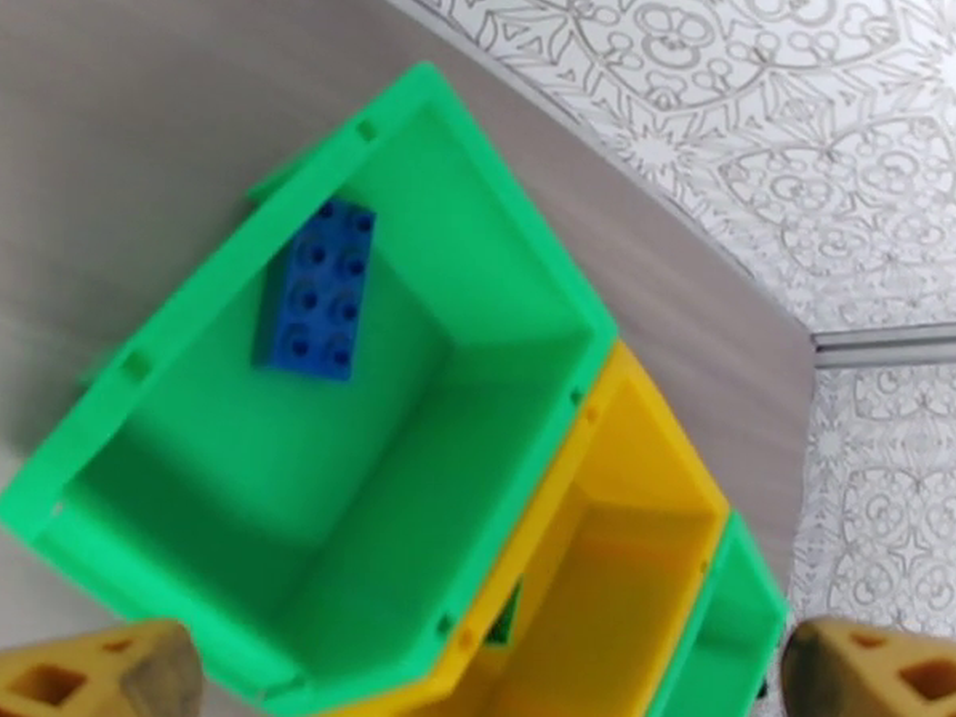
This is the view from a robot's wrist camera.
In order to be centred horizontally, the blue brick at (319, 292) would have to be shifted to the right.
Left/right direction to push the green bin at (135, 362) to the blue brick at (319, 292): right.
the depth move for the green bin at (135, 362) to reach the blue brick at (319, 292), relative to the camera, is farther
